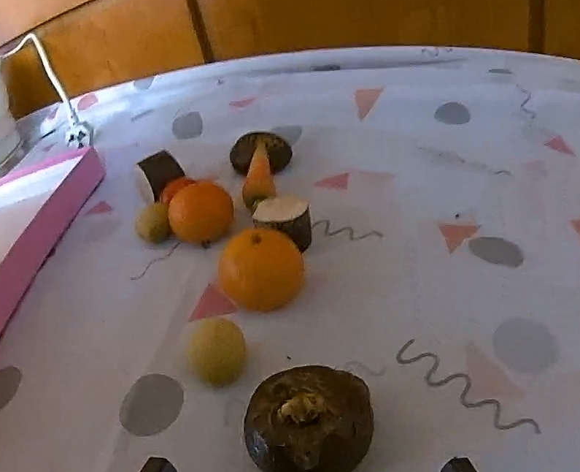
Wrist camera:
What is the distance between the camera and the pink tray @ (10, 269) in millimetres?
251 mm
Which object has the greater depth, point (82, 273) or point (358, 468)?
point (82, 273)
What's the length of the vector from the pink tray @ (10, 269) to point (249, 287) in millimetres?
170 mm
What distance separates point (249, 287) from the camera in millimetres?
205 mm
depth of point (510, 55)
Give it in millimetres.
436 mm
